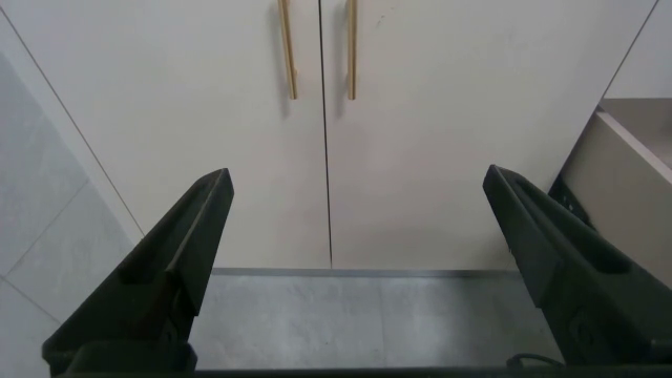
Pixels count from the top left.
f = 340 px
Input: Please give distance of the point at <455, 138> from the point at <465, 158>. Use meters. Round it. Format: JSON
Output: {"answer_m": 0.05}
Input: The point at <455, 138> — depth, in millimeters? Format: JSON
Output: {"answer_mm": 585}
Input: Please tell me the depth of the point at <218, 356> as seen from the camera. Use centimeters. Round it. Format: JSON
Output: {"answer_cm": 80}
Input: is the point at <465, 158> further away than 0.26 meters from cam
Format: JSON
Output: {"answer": true}
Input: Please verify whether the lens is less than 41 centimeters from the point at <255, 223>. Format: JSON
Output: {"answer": false}
